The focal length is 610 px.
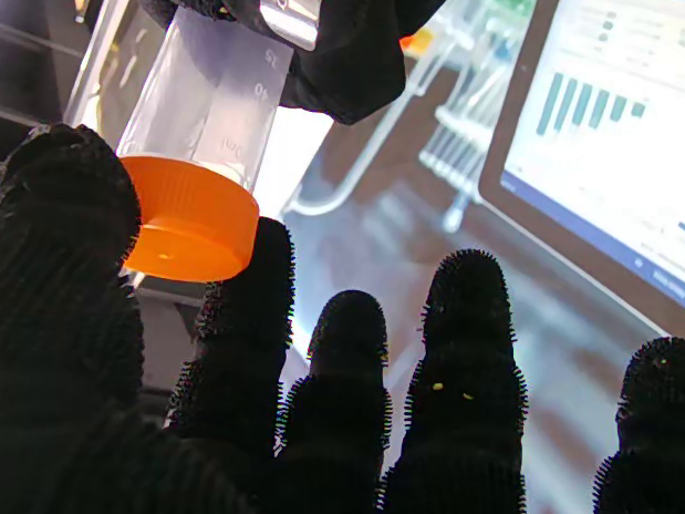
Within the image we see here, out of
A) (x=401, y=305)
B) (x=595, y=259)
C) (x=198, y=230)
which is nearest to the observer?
(x=198, y=230)

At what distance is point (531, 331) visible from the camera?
720 millimetres

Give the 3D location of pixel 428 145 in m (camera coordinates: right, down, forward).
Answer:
(0.129, -0.170, 0.931)

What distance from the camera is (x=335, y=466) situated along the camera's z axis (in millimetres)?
123

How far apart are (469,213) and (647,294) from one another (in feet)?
0.870

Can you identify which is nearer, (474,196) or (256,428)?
(256,428)

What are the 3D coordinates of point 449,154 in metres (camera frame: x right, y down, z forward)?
(0.154, -0.150, 0.897)

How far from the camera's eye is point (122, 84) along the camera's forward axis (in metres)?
2.068

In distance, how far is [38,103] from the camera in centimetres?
406.3

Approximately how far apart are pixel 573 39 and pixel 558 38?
0.024m

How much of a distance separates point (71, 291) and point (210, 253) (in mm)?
43

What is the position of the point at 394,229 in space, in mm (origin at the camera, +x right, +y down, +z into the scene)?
(78, -43, 940)

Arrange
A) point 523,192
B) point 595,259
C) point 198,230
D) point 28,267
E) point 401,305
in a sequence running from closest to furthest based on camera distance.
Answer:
1. point 28,267
2. point 198,230
3. point 595,259
4. point 523,192
5. point 401,305

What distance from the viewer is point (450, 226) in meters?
0.860

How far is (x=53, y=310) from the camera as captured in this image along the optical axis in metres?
0.068

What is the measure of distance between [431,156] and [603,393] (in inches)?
16.90

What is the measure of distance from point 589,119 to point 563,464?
1.309 ft

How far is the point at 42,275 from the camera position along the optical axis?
0.070m

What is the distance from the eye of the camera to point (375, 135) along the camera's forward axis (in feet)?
3.361

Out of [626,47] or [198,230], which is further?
[626,47]

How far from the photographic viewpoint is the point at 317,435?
5.01 inches

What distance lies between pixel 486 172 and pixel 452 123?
11.3cm

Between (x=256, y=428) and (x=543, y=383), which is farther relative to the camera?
(x=543, y=383)
